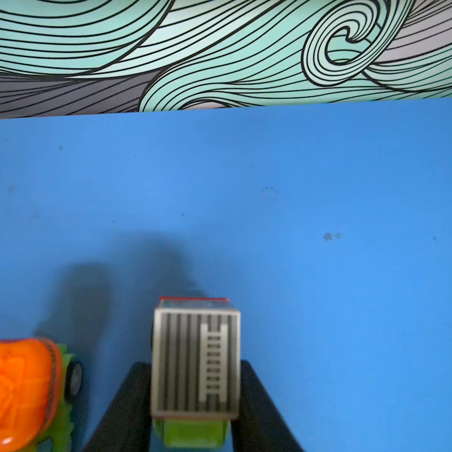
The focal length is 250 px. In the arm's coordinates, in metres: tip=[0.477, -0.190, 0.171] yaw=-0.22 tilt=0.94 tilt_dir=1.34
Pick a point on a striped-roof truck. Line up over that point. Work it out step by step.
Striped-roof truck: pixel (195, 359)
Going straight down, the gripper lands at: (190, 373)
Offset right in the image ~ 0.000 m
Offset up in the image ~ 0.003 m
Image right, in the arm's axes = (cos(yaw), sin(yaw)) = (cos(-0.22), sin(-0.22)) = (0.976, -0.218)
Image up, in the arm's axes = (-sin(yaw), cos(yaw)) = (0.218, 0.976)
Move = offset right * image right + offset up * image up = 0.000 * (0.976, -0.218) + 0.003 * (0.218, 0.976) = (0.001, 0.003) m
Target = tip + move = (0.477, -0.190) + (0.001, 0.003) = (0.478, -0.187) m
Distance to move = sqrt(0.001**2 + 0.003**2) = 0.003 m
Lined up before moving (within 0.02 m)? 0.003 < 0.02, so yes
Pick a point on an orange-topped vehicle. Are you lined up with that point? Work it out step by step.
Orange-topped vehicle: pixel (5, 391)
Going straight down, the gripper lands at: (190, 373)
Offset right in the image ~ -0.055 m
Offset up in the image ~ -0.004 m
Image right, in the arm's axes = (cos(yaw), sin(yaw)) = (cos(-0.22), sin(-0.22)) = (0.976, -0.218)
Image up, in the arm's axes = (-sin(yaw), cos(yaw)) = (0.218, 0.976)
Move = offset right * image right + offset up * image up = -0.055 * (0.976, -0.218) + (-0.004) * (0.218, 0.976) = (-0.055, 0.008) m
Target = tip + move = (0.477, -0.190) + (-0.055, 0.008) = (0.422, -0.182) m
Distance to move = sqrt((-0.055)**2 + 0.008**2) = 0.056 m
Lined up (within 0.02 m)? 0.056 >= 0.02, so no
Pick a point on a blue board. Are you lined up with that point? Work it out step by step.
Blue board: pixel (342, 195)
Going straight down, the gripper lands at: (190, 373)
Offset right in the image ~ 0.089 m
Offset up in the image ~ 0.084 m
Image right, in the arm's axes = (cos(yaw), sin(yaw)) = (cos(-0.22), sin(-0.22)) = (0.976, -0.218)
Image up, in the arm's axes = (-sin(yaw), cos(yaw)) = (0.218, 0.976)
Move = offset right * image right + offset up * image up = 0.089 * (0.976, -0.218) + 0.084 * (0.218, 0.976) = (0.105, 0.063) m
Target = tip + move = (0.477, -0.190) + (0.105, 0.063) = (0.582, -0.127) m
Distance to move = sqrt(0.105**2 + 0.063**2) = 0.122 m
Lined up (within 0.02 m)? 0.122 >= 0.02, so no
